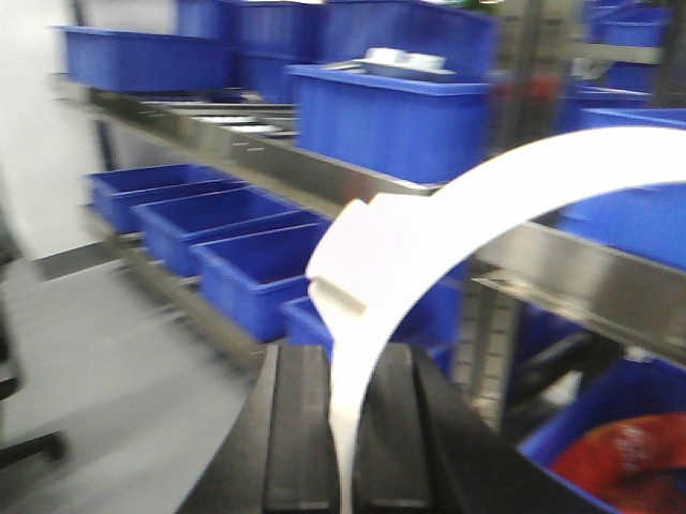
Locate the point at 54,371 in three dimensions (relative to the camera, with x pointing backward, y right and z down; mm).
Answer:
(-1921, -1032, 473)

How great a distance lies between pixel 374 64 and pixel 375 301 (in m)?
0.865

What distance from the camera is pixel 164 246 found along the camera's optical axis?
1.786 meters

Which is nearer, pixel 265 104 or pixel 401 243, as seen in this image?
pixel 401 243

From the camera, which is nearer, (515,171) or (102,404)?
(515,171)

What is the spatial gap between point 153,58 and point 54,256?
121.8 centimetres

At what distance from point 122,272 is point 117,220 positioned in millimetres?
641

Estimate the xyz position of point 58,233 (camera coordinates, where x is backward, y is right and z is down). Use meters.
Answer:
(-2.335, -1.237, -0.026)

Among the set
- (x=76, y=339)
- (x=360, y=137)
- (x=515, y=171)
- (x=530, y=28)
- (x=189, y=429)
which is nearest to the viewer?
(x=515, y=171)

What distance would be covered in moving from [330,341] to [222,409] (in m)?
0.756

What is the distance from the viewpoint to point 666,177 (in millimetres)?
95

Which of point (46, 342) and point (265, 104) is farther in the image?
point (46, 342)

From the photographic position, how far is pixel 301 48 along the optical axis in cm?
170.4

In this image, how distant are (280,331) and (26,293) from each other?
1610 mm

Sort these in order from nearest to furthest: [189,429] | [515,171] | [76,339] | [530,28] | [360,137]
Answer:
1. [515,171]
2. [530,28]
3. [360,137]
4. [189,429]
5. [76,339]

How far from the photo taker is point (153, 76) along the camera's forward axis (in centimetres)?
171.5

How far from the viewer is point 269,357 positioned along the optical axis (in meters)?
0.104

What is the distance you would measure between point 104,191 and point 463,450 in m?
2.190

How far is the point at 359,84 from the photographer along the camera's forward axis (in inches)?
33.21

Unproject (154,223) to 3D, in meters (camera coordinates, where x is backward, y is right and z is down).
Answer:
(-1.792, -0.629, -0.056)

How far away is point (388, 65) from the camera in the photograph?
88.6 centimetres

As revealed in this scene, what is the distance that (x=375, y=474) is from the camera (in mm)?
78

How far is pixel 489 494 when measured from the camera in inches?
2.61
